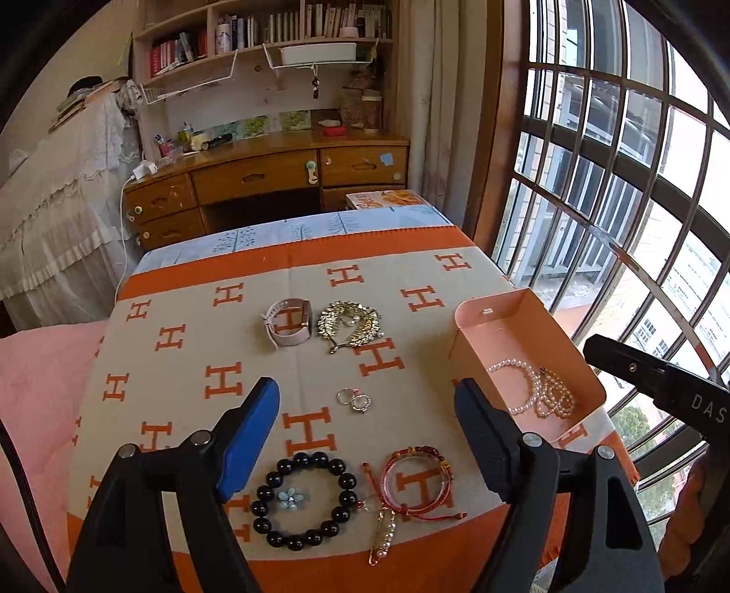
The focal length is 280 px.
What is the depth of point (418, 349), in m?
0.308
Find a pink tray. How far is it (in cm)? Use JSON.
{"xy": [475, 319], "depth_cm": 32.0}
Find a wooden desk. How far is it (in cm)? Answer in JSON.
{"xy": [274, 174], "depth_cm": 91.3}
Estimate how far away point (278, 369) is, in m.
0.288
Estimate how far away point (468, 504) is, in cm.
18.4
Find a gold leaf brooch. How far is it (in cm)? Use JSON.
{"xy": [349, 322], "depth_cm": 33.3}
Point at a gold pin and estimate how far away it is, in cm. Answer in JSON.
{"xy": [383, 534], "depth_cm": 16.9}
